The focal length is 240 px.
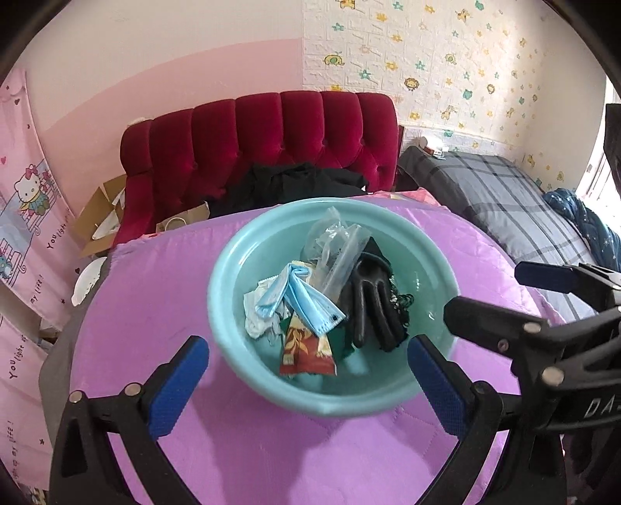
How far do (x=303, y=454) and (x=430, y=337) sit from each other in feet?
0.614

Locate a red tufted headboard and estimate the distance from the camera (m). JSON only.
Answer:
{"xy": [271, 147], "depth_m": 0.860}

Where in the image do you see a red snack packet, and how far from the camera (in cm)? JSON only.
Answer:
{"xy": [306, 355], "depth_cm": 22.5}

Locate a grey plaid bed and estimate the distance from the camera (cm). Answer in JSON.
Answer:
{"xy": [504, 202], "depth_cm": 88.9}

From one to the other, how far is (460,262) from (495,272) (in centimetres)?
8.2

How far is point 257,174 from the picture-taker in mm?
742

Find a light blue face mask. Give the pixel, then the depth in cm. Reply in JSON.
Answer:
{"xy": [306, 299], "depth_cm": 23.5}

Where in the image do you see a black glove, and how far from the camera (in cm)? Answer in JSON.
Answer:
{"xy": [368, 307], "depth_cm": 25.6}

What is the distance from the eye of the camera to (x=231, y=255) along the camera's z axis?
258 millimetres

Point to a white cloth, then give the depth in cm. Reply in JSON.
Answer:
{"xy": [256, 316], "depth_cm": 25.4}

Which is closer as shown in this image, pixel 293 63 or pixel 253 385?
pixel 253 385

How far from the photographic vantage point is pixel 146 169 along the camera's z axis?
758 millimetres

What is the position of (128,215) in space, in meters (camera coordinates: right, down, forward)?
(-0.704, -0.210, 0.741)

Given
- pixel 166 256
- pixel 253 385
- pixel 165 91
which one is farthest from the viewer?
pixel 165 91

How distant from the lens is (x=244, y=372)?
6.91 inches

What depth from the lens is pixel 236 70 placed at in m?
0.705

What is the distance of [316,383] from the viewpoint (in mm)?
247

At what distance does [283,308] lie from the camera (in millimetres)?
278

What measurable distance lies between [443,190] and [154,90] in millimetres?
1372

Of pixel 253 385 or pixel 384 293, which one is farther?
pixel 384 293

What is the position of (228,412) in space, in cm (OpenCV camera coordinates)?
(-8.9, 16.5, 22.9)

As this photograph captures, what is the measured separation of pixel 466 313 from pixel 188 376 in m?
0.123

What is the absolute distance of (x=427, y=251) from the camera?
0.880ft
